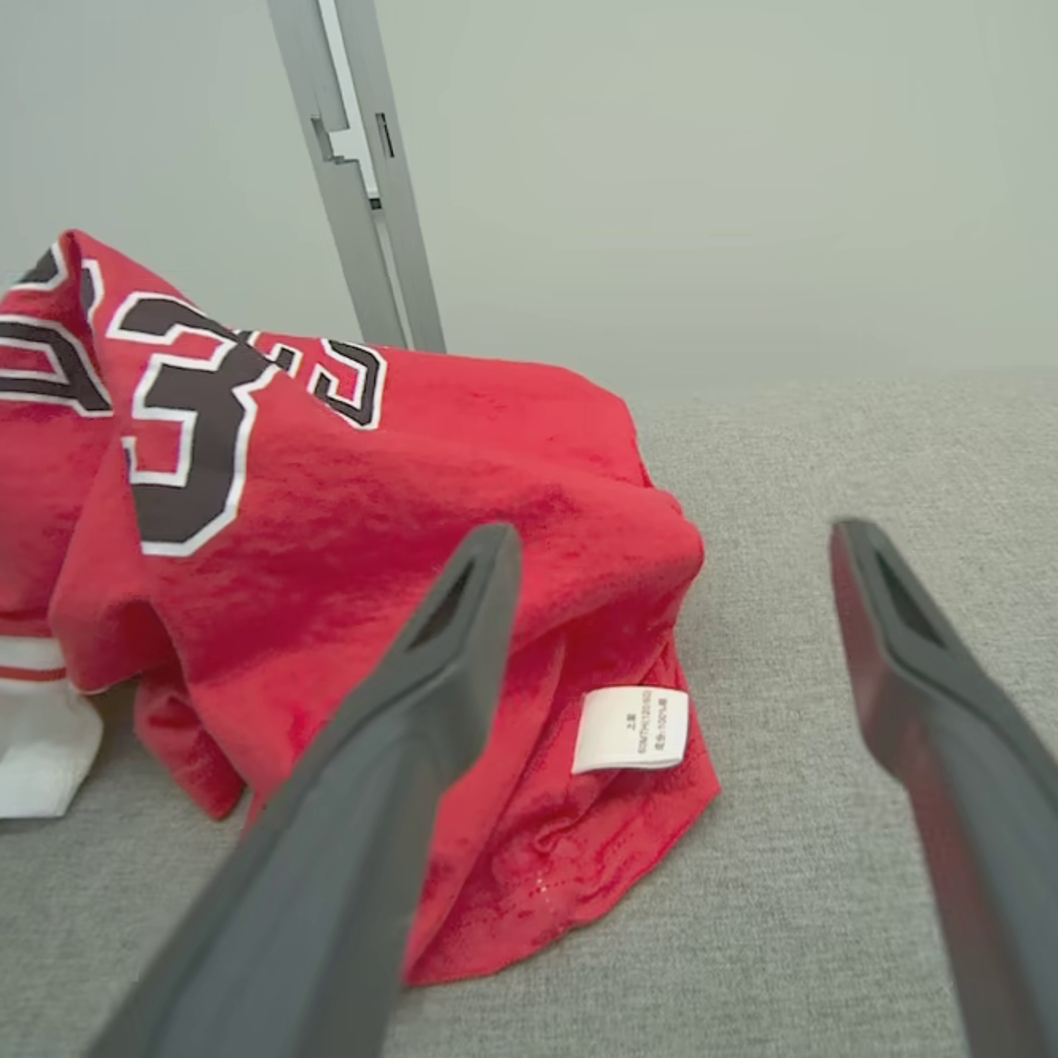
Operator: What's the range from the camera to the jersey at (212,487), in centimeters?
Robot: The depth is 19.4 centimeters.
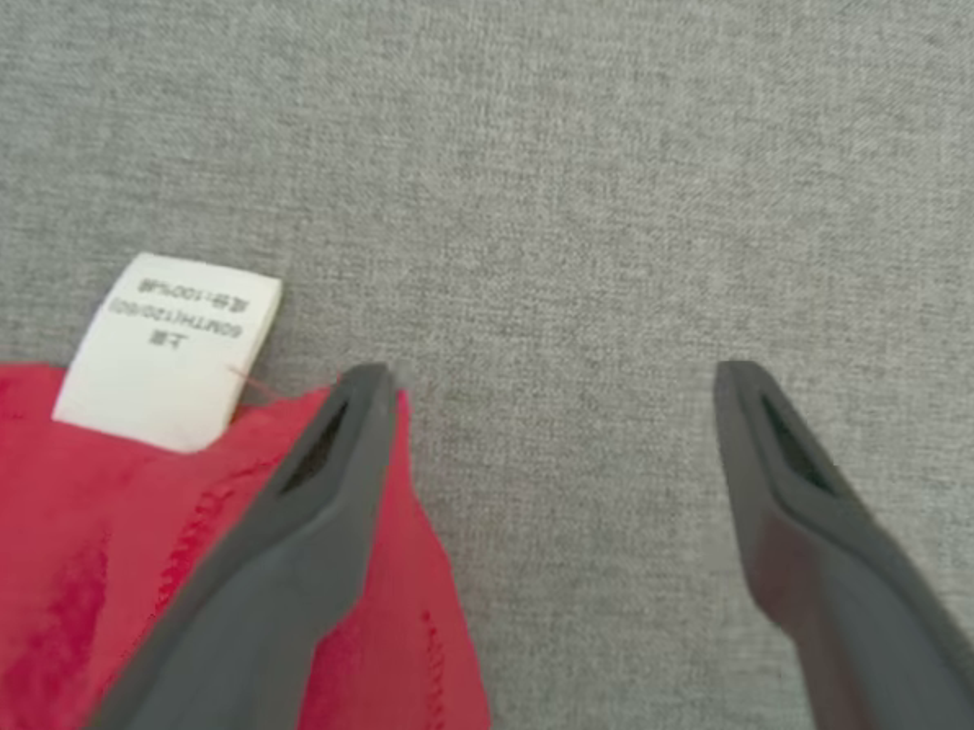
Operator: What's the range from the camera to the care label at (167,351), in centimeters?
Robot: The depth is 12.8 centimeters.
